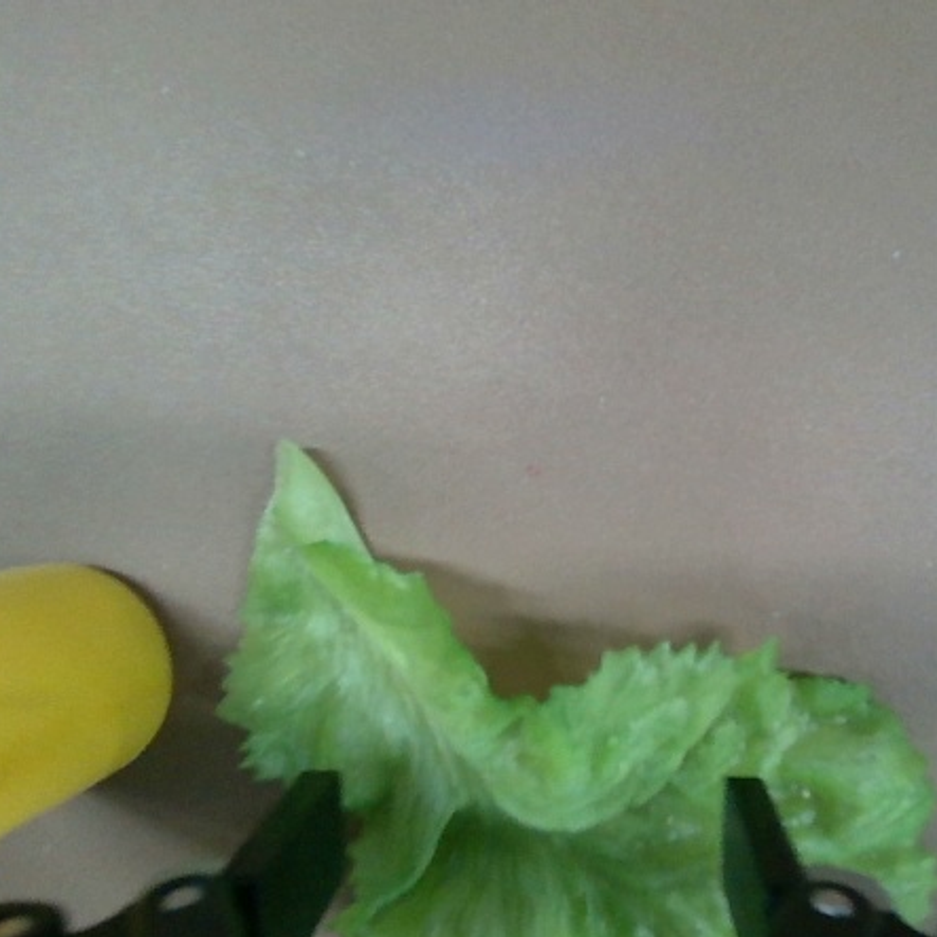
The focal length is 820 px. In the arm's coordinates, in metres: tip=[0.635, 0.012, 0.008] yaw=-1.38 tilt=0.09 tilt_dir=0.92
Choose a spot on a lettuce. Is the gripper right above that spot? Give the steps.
Lettuce: pixel (536, 851)
Spot straight below the gripper: (537, 808)
Offset right in the picture ≈ 0.001 m
Offset up in the picture ≈ -0.004 m
Picture right, in the arm's axes = (cos(yaw), sin(yaw)) = (cos(-1.38), sin(-1.38)) = (0.190, -0.982)
Picture up, in the arm's axes = (-sin(yaw), cos(yaw)) = (0.982, 0.190)
Move = offset right * picture right + offset up * picture up = 0.001 * (0.190, -0.982) + (-0.004) * (0.982, 0.190) = (-0.004, -0.002) m
New position = tip + move = (0.635, 0.012) + (-0.004, -0.002) = (0.631, 0.010) m
Distance to move = sqrt((-0.004)^2 + (-0.002)^2) = 0.004 m
Lined up (within 0.02 m)? 0.004 < 0.02, so yes
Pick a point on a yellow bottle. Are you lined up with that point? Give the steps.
Yellow bottle: pixel (39, 665)
Spot straight below the gripper: (537, 808)
Offset right in the picture ≈ -0.084 m
Offset up in the picture ≈ 0.035 m
Picture right, in the arm's axes = (cos(yaw), sin(yaw)) = (cos(-1.38), sin(-1.38)) = (0.190, -0.982)
Picture up, in the arm's axes = (-sin(yaw), cos(yaw)) = (0.982, 0.190)
Move = offset right * picture right + offset up * picture up = -0.084 * (0.190, -0.982) + 0.035 * (0.982, 0.190) = (0.018, 0.089) m
New position = tip + move = (0.635, 0.012) + (0.018, 0.089) = (0.653, 0.101) m
Distance to move = sqrt(0.018^2 + 0.089^2) = 0.091 m
Lined up (within 0.02 m)? 0.091 >= 0.02, so no
